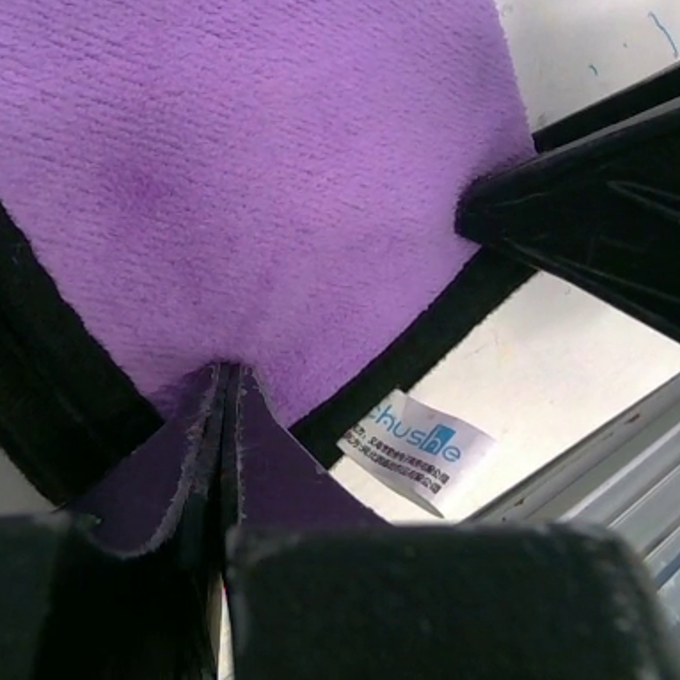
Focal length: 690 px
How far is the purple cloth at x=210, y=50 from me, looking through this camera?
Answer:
About 129mm from the camera.
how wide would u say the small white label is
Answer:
Looks like 19mm.
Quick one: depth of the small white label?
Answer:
Roughly 149mm from the viewpoint.
